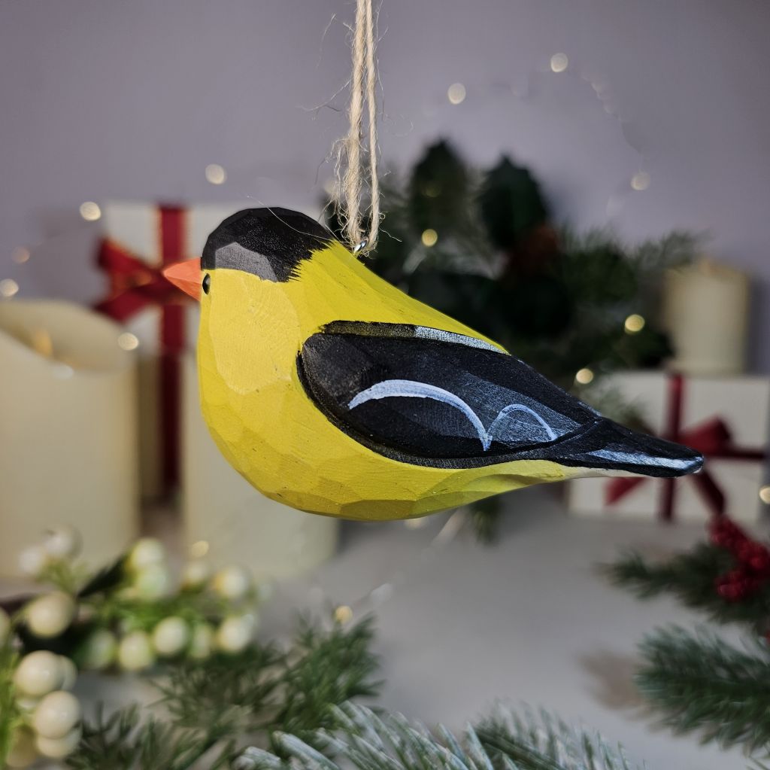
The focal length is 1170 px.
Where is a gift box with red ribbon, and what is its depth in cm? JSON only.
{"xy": [154, 315], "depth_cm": 44.0}
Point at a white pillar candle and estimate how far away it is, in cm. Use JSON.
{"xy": [241, 508], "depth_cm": 37.0}
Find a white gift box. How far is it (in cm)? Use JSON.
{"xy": [148, 320], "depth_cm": 44.2}
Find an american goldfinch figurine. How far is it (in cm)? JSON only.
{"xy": [377, 385], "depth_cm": 25.4}
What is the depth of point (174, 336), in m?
0.441
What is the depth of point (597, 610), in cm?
37.4
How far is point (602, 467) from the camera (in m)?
0.263
